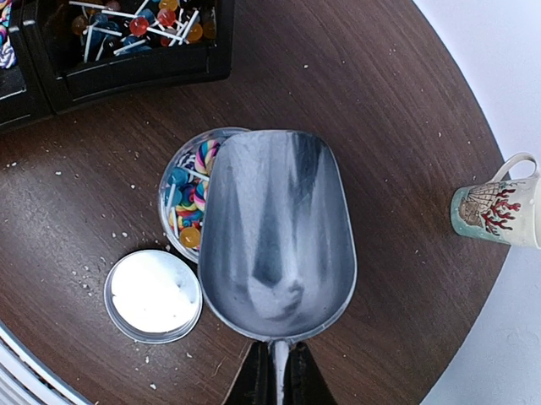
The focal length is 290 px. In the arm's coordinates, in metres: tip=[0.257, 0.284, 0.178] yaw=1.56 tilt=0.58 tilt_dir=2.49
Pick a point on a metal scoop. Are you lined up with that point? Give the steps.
Metal scoop: pixel (279, 261)
Where the gripper would land: (211, 269)
Offset right in the image ~ 0.010 m
Offset up in the image ~ 0.030 m
Image right, in the arm's axes = (cos(yaw), sin(yaw)) = (cos(1.56), sin(1.56)) = (0.011, 1.000)
Image up, in the arm's axes = (-sin(yaw), cos(yaw)) = (-1.000, 0.011)
Move = offset right * image right + offset up * image up = 0.010 * (0.011, 1.000) + 0.030 * (-1.000, 0.011) = (-0.030, 0.010) m
Goal = tip + move = (0.257, 0.284) + (-0.030, 0.010) = (0.227, 0.294) m
Length of the move = sqrt((-0.030)**2 + 0.010**2) = 0.032 m
Lined up (within 0.02 m)? 0.032 >= 0.02, so no
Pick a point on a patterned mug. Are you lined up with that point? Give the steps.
Patterned mug: pixel (496, 211)
Where the gripper would land: (211, 269)
Offset right in the image ~ 0.331 m
Offset up in the image ~ 0.044 m
Image right, in the arm's axes = (cos(yaw), sin(yaw)) = (cos(1.56), sin(1.56)) = (0.011, 1.000)
Image up, in the arm's axes = (-sin(yaw), cos(yaw)) = (-1.000, 0.011)
Move = offset right * image right + offset up * image up = 0.331 * (0.011, 1.000) + 0.044 * (-1.000, 0.011) = (-0.040, 0.331) m
Goal = tip + move = (0.257, 0.284) + (-0.040, 0.331) = (0.217, 0.615) m
Length of the move = sqrt((-0.040)**2 + 0.331**2) = 0.333 m
Lined up (within 0.02 m)? 0.333 >= 0.02, so no
